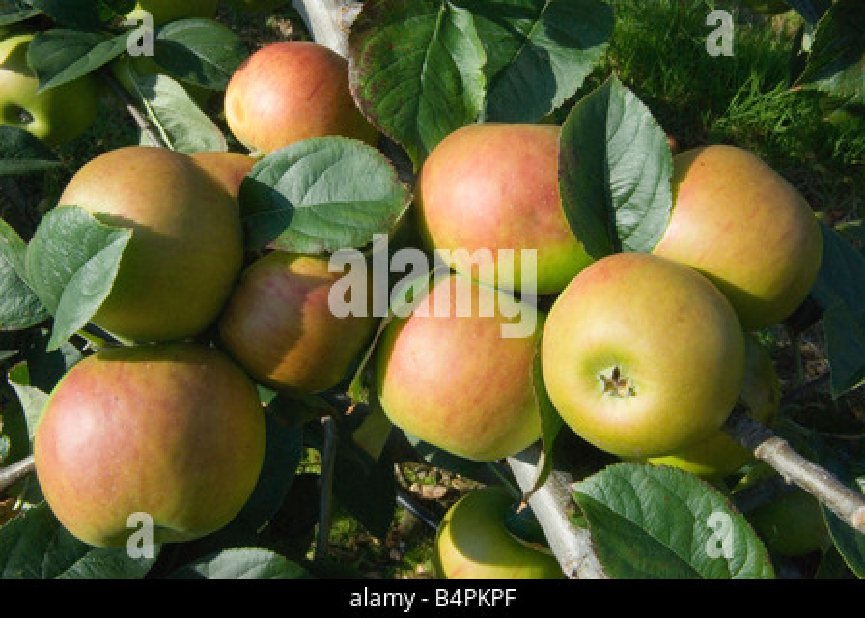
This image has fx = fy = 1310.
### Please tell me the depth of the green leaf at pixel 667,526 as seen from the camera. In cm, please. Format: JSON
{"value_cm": 46.2}

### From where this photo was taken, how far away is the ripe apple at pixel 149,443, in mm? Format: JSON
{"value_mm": 437}

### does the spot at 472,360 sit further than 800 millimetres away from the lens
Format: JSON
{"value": false}

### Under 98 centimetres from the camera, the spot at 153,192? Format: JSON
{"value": true}

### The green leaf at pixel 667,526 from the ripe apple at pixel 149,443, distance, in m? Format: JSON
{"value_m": 0.182}

